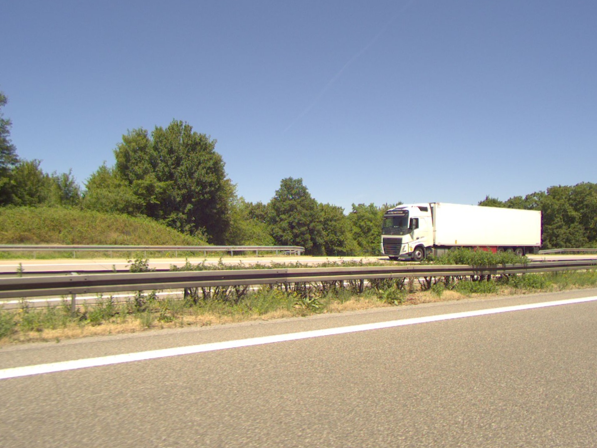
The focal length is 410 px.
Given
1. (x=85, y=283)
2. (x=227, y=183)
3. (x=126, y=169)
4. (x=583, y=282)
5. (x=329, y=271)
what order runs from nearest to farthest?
(x=85, y=283)
(x=329, y=271)
(x=583, y=282)
(x=126, y=169)
(x=227, y=183)

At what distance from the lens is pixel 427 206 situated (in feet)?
96.3

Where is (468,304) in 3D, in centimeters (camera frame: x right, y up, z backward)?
(360, -166, -898)

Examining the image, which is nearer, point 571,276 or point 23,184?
point 571,276

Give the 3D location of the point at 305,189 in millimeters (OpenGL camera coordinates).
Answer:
(1120, 5599, -69846)

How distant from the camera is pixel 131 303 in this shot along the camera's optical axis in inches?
283

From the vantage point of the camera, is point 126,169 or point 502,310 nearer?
point 502,310

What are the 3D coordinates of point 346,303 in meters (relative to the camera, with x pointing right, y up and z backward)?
(0.99, -1.61, -8.77)

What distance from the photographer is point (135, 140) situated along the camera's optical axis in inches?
1468

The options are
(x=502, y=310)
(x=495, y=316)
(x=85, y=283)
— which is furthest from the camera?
(x=502, y=310)

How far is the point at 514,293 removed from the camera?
1107cm

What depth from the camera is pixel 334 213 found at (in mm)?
76175

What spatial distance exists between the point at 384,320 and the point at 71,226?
2685cm

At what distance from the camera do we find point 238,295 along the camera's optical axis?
8234 mm

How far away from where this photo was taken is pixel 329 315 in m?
7.37

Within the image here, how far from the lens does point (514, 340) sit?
601 centimetres

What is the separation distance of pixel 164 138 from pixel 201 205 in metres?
6.86

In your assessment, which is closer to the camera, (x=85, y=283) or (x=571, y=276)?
(x=85, y=283)

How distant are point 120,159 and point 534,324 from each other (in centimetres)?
3829

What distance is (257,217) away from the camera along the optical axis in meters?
74.3

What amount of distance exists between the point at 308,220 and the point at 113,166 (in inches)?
1375

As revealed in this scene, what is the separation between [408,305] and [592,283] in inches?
370

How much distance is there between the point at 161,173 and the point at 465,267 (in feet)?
102
